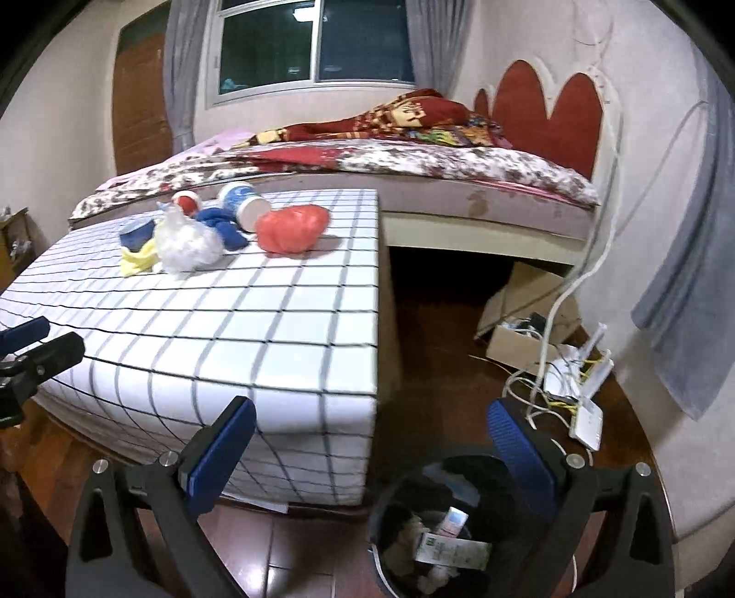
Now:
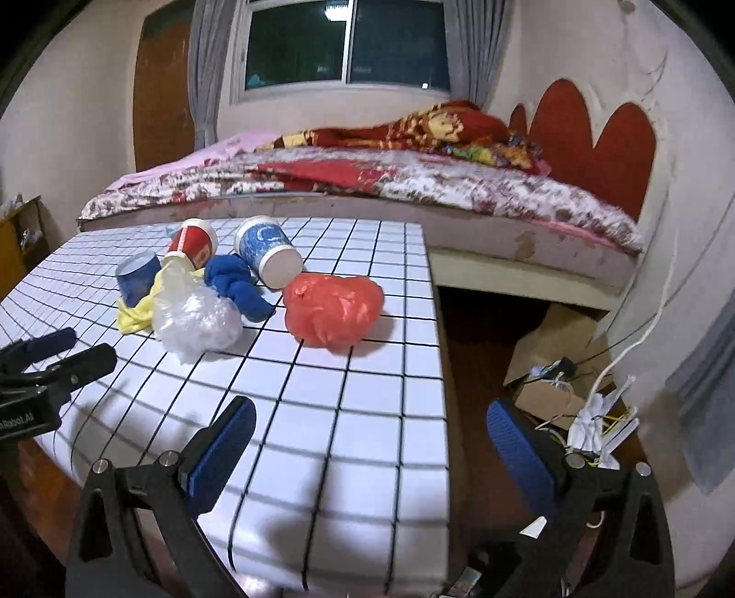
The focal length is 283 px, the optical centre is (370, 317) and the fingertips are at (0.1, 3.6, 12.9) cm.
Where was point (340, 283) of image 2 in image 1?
[296, 207]
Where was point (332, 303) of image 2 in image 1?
[290, 218]
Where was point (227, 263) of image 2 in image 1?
[212, 212]
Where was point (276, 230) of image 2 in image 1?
[251, 188]
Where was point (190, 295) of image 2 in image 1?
[185, 224]
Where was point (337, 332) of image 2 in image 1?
[293, 236]
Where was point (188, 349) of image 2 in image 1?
[181, 269]
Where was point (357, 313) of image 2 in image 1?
[308, 221]
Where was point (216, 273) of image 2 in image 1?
[203, 219]
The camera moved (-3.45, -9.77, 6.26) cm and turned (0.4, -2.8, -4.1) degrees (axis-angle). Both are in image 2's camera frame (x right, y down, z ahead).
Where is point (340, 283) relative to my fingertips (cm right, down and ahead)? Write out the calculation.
In image 1: (296, 207)
Lens distortion: too large to triangulate
Depth by eye ≈ 23.7 cm
Right of the camera = (x - centre x) * depth / focal length = (340 - 370) * 23.7 / 283 = -2.5 cm
Down from the camera = (y - centre y) * depth / focal length = (283 - 317) * 23.7 / 283 = -2.8 cm
Offset = (right, down, depth) - fingertips = (-2.5, -2.8, 23.7) - (0.1, 3.6, 12.9) = (-2.6, -6.4, 10.8) cm
Is that point where the fingertips would close? no
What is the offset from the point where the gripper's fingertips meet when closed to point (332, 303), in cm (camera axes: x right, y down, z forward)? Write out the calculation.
In image 1: (290, 218)
Lens distortion: too large to triangulate
Depth by eye ≈ 22.0 cm
Right of the camera = (x - centre x) * depth / focal length = (332 - 370) * 22.0 / 283 = -3.0 cm
Down from the camera = (y - centre y) * depth / focal length = (303 - 317) * 22.0 / 283 = -1.1 cm
Offset = (right, down, depth) - fingertips = (-3.0, -1.1, 22.0) - (0.1, 3.6, 12.9) = (-3.1, -4.7, 9.1) cm
Is that point where the fingertips would close? no
